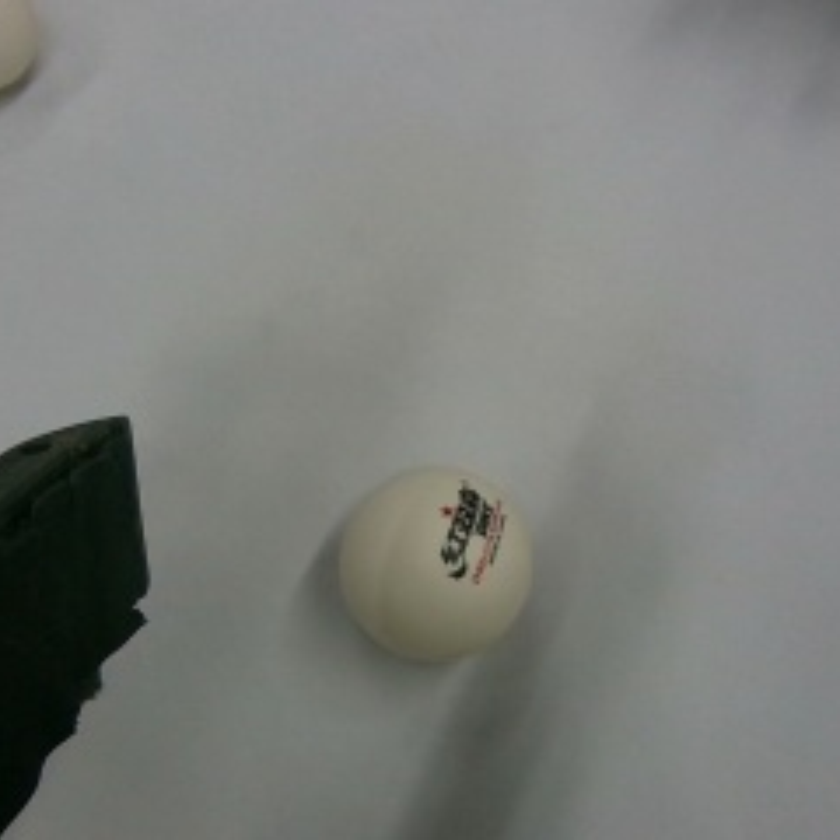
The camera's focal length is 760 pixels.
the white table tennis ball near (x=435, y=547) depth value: 14 cm
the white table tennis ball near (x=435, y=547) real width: 4 cm
